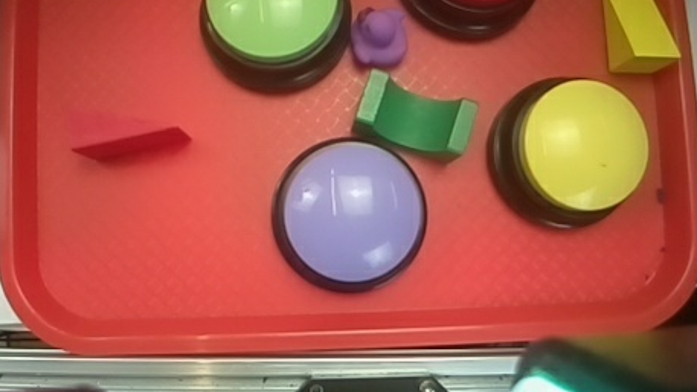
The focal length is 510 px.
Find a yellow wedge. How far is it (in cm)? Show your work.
Pixel: (635, 25)
Edges: (606, 28), (665, 23)
Apparent size = sqrt((665 - 606)^2 + (28 - 23)^2) = 59 px
Real size ≈ 3.6 cm
Distance = focal length * real size / apparent size = 510 * 3.6 / 59 = 31.1 cm
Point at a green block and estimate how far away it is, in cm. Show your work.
Pixel: (417, 119)
Edges: (362, 100), (471, 136)
Apparent size = sqrt((471 - 362)^2 + (136 - 100)^2) = 115 px
Real size ≈ 6.5 cm
Distance = focal length * real size / apparent size = 510 * 6.5 / 115 = 28.8 cm
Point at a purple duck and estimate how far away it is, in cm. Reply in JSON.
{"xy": [382, 38], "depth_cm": 28.4}
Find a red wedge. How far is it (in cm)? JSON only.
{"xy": [131, 142], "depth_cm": 27.6}
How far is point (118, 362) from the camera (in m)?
0.291
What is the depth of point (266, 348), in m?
0.287
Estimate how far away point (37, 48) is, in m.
0.298
